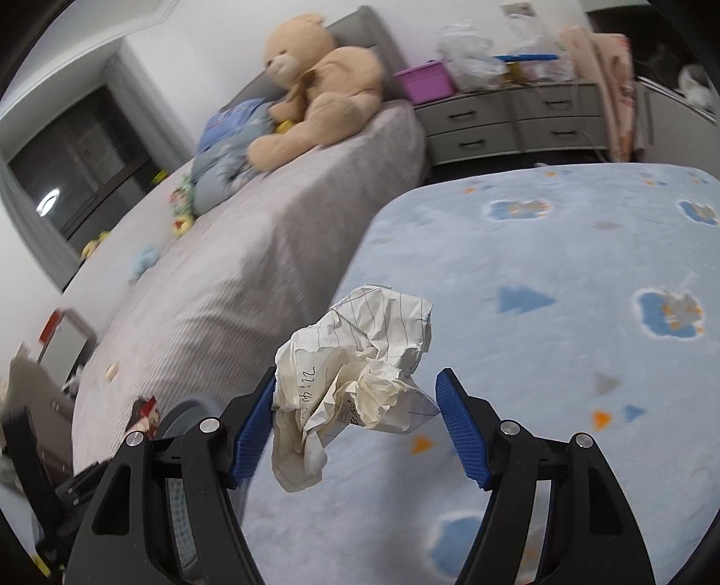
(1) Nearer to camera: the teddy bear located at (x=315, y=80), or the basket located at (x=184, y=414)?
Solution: the basket
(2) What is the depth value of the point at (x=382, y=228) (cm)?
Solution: ~40.1 cm
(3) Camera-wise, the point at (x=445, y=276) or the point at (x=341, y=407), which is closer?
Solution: the point at (x=341, y=407)
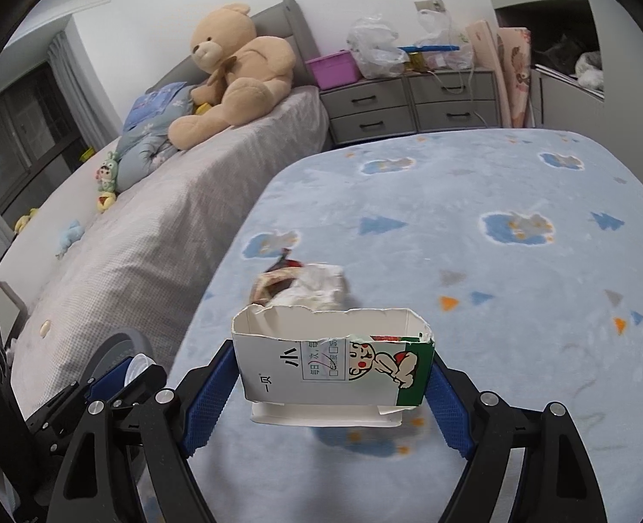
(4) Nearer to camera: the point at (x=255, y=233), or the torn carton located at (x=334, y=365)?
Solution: the torn carton located at (x=334, y=365)
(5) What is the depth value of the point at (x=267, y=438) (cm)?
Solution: ~16.4 cm
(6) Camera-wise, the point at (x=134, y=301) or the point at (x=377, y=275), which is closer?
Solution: the point at (x=377, y=275)
